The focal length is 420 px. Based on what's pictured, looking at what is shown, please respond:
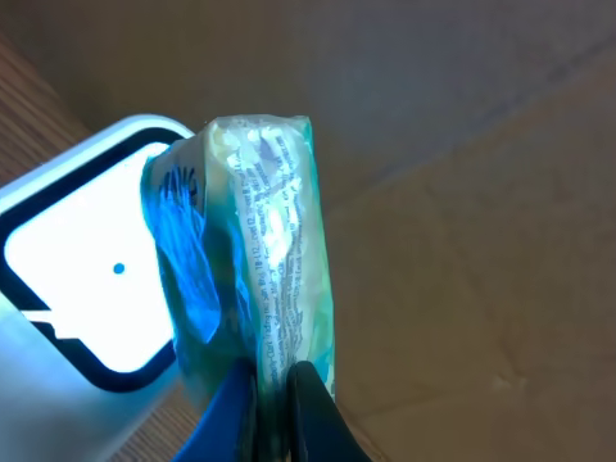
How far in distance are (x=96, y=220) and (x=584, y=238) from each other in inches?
8.06

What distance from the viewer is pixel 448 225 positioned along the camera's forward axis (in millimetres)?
214

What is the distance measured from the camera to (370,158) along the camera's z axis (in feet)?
0.690

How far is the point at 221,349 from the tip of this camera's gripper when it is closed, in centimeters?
1.7

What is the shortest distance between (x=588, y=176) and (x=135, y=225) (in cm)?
18.4

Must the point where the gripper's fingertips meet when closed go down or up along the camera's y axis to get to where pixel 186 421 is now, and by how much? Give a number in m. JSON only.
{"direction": "down", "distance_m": 0.061}

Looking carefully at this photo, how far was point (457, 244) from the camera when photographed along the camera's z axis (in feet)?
0.713

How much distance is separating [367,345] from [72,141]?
217mm

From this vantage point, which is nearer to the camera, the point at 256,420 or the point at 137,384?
the point at 256,420

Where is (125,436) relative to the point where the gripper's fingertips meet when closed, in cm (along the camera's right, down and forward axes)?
(-5.2, 3.1, 3.4)

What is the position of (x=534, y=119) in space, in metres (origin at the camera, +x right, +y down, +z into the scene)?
(0.094, -0.046, 0.177)

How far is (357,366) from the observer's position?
286mm

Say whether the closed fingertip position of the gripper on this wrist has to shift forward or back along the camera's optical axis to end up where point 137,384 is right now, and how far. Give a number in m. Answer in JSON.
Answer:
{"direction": "forward", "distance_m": 0.037}

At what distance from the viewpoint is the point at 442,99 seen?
7.29 inches

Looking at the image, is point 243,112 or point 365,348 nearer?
point 243,112

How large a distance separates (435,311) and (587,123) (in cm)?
12.0

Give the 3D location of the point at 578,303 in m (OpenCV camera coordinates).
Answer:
(0.132, 0.036, 0.210)

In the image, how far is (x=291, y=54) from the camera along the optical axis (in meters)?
0.198

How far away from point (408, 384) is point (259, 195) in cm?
23.5

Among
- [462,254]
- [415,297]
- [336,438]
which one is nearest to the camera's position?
[336,438]

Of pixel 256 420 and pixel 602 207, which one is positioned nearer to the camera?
pixel 256 420

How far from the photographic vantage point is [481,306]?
230mm

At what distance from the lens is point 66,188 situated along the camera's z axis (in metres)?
0.135

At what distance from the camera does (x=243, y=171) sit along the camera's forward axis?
8.3cm

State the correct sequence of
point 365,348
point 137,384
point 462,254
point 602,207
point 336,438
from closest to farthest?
point 336,438 < point 137,384 < point 602,207 < point 462,254 < point 365,348

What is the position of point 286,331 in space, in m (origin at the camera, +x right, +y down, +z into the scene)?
(-0.004, 0.021, 0.087)

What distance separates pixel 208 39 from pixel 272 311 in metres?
0.175
